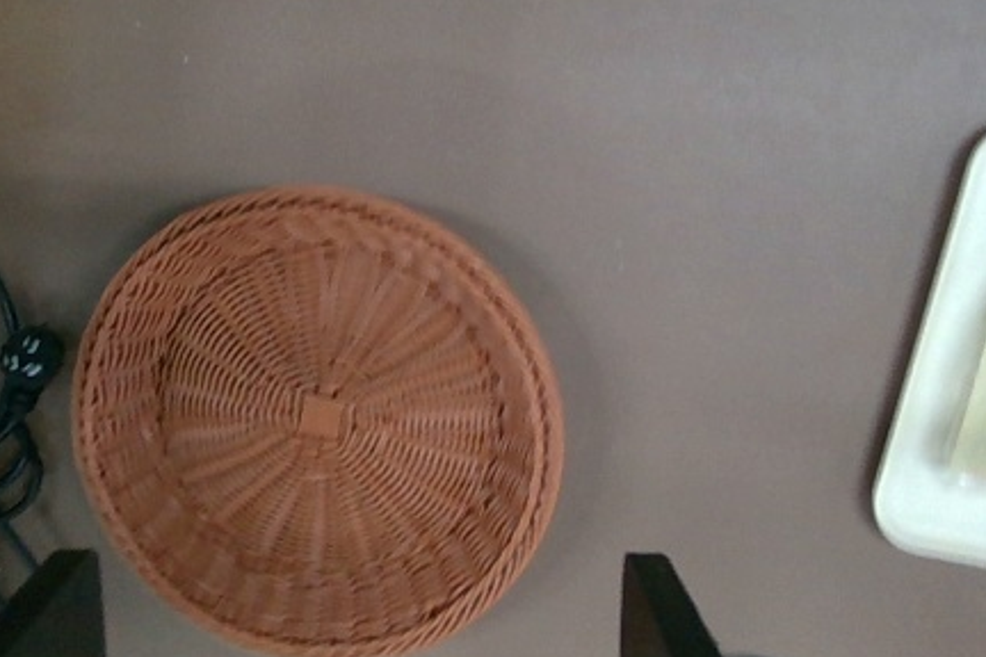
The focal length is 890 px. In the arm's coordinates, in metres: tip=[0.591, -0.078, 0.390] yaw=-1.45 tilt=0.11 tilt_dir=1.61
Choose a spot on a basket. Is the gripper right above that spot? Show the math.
Basket: at (316, 416)
Going straight down, the gripper lands at: (473, 281)
Gap right in the image ≈ -0.101 m
Gap up in the image ≈ -0.094 m
Image right, in the arm's axes = (cos(yaw), sin(yaw)) = (cos(-1.45), sin(-1.45)) = (0.121, -0.993)
Image up, in the arm's axes = (-sin(yaw), cos(yaw)) = (0.993, 0.121)
Move = gap right · image right + gap up · image up = -0.101 · (0.121, -0.993) + (-0.094) · (0.993, 0.121) = (-0.106, 0.089) m
Goal = tip + move = (0.591, -0.078) + (-0.106, 0.089) = (0.485, 0.011) m
Length of the move = √((-0.106)² + 0.089²) = 0.138 m
Lined up (within 0.02 m)? 0.138 ≥ 0.02, so no
